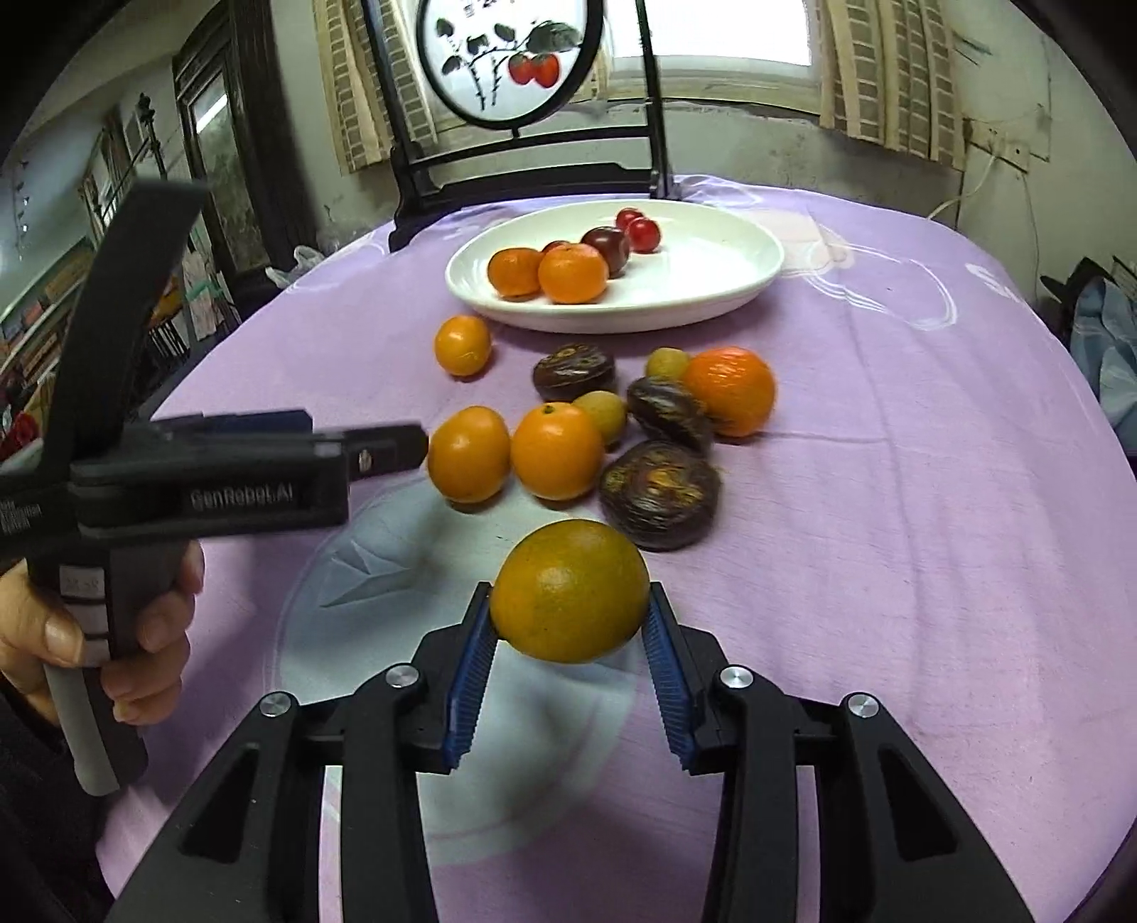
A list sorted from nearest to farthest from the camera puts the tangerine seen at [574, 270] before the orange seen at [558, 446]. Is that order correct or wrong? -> Wrong
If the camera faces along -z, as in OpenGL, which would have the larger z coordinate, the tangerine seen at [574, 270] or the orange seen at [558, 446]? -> The orange
